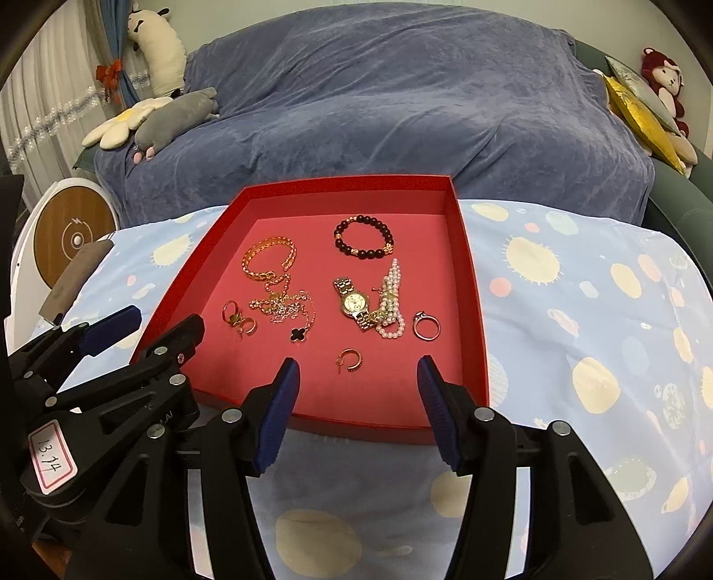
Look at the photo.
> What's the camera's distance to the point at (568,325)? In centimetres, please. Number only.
17.9
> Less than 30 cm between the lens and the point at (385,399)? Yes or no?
yes
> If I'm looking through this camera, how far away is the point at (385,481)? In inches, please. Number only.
5.3
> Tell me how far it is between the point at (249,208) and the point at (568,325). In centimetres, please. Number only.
36.0
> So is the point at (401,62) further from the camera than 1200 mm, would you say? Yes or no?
no
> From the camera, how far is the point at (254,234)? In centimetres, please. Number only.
30.9
